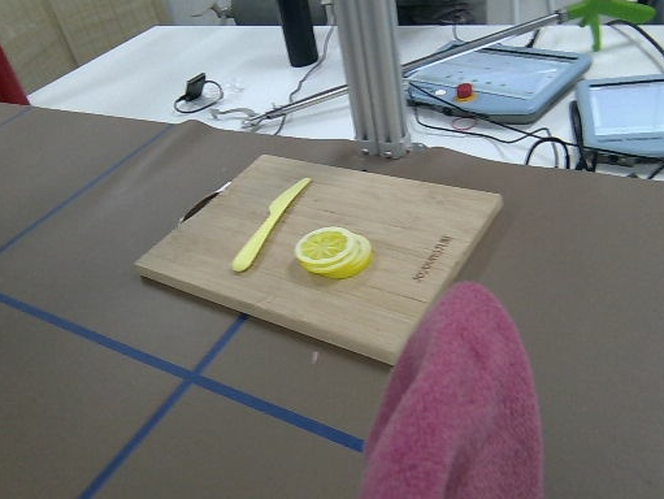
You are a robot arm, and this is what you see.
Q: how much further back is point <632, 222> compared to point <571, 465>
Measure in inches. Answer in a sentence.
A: Measured from the camera, point <632, 222> sits behind point <571, 465> by 6.9 in.
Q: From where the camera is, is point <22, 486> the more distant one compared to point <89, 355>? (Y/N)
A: N.
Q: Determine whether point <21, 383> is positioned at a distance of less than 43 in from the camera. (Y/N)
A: Y.
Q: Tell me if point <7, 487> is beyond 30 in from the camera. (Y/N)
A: N.
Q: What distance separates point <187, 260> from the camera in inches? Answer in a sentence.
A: Along the camera's viewing axis, point <187, 260> is 25.6 in out.
